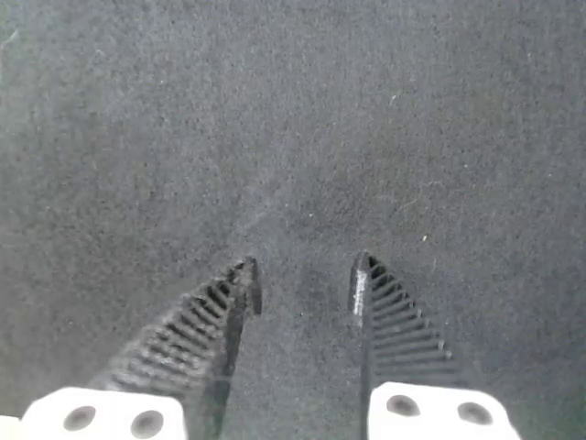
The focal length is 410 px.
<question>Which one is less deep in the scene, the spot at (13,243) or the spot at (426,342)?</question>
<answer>The spot at (426,342)</answer>
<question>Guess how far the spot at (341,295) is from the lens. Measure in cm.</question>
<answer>14.6 cm</answer>
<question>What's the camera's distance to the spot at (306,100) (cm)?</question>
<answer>13.7 cm</answer>
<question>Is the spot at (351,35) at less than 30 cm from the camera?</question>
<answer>Yep</answer>
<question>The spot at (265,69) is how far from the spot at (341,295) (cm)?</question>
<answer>8.1 cm</answer>
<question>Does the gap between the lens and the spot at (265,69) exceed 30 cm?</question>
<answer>Nope</answer>
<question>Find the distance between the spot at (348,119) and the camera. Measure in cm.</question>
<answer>13.8 cm</answer>
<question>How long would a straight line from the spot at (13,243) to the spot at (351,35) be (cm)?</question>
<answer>13.8 cm</answer>
